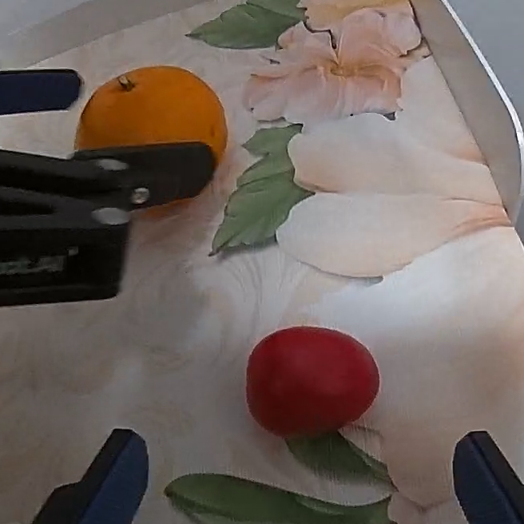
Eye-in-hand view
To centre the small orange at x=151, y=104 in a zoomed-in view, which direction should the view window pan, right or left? left
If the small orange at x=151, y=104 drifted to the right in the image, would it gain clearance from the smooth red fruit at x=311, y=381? no
